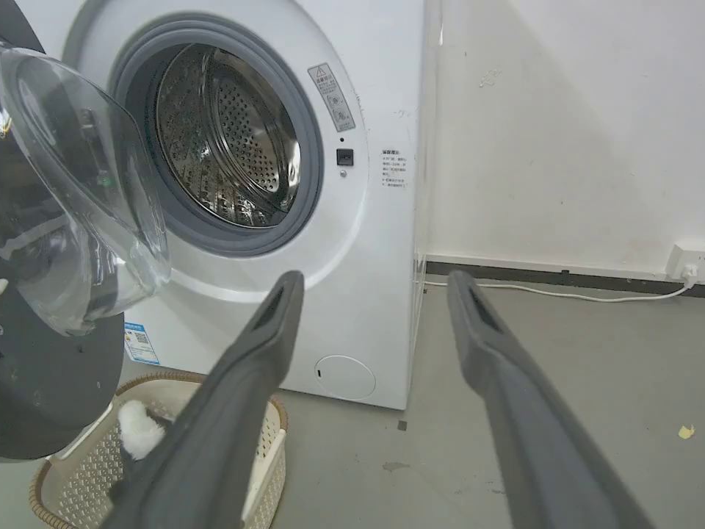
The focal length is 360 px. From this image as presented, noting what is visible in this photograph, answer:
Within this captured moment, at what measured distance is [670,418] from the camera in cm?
63.7

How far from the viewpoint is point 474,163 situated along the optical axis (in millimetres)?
929

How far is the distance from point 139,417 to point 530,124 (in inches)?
38.76

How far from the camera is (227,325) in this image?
0.66 metres

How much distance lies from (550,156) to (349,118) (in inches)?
26.02

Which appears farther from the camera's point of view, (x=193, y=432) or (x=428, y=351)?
(x=428, y=351)

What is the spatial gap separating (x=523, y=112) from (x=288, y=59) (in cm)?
64.8

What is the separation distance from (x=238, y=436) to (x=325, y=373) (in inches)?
24.14

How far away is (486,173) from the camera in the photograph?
93.3 centimetres

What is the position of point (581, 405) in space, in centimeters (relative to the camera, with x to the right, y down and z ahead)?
(44.1, 27.2, 67.6)

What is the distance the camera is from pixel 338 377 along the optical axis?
0.66 m

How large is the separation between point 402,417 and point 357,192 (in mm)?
441

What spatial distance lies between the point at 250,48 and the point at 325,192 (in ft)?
0.64

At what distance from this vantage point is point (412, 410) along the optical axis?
696 millimetres

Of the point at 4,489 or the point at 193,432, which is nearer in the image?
the point at 193,432

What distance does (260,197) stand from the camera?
95.2 cm

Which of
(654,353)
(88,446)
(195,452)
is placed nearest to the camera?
(195,452)

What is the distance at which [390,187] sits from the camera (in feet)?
1.50

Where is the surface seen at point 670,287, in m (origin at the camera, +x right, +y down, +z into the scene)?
(0.869, 0.063, 0.936)

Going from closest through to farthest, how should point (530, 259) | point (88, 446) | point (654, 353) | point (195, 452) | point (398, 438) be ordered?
point (195, 452) < point (88, 446) < point (398, 438) < point (654, 353) < point (530, 259)

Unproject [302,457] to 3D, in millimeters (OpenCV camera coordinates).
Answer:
(-86, 331, 625)

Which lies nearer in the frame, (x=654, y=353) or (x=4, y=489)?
(x=4, y=489)

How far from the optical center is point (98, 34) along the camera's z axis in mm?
487
